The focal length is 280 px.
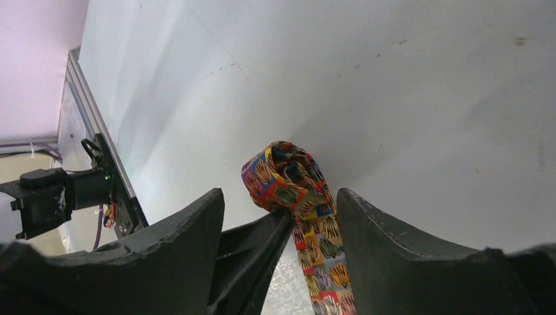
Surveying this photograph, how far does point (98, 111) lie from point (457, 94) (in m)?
0.578

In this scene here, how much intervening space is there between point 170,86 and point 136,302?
12.99 inches

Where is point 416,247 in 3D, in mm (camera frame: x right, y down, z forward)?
(34, 22, 70)

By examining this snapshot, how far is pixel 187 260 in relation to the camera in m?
0.093

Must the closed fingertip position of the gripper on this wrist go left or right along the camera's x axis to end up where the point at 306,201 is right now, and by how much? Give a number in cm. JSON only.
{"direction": "right", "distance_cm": 2.0}

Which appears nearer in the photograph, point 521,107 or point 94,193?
point 521,107

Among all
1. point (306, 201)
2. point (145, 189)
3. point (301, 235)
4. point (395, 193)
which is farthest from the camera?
point (145, 189)

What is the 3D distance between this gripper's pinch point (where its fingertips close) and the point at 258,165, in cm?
5.8

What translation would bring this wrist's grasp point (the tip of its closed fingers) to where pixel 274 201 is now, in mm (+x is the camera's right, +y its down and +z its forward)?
(-4, 14, 59)

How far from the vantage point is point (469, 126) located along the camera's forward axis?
156 millimetres

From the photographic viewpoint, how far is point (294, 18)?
22.2cm

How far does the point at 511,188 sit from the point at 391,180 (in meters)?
0.063

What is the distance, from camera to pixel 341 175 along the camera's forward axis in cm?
21.2

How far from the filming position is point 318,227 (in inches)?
8.75

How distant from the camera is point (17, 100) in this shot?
616mm

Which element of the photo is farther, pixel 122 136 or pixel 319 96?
pixel 122 136

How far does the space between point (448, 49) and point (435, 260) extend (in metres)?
0.148

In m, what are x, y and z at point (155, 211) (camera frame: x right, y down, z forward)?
(-0.189, 0.081, 0.423)

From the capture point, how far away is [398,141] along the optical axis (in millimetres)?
183

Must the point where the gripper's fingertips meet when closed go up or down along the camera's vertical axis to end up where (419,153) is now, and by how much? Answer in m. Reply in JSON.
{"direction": "up", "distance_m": 0.021}

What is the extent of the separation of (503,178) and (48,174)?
537 millimetres

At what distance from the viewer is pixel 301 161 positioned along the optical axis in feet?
0.701

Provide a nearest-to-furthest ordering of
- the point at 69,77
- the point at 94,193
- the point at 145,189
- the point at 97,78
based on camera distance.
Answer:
the point at 145,189, the point at 94,193, the point at 97,78, the point at 69,77

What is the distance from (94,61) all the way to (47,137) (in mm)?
370

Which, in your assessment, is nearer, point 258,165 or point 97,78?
point 258,165

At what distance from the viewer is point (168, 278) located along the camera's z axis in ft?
0.255

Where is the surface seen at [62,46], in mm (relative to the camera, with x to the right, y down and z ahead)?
(-450, -230, 576)
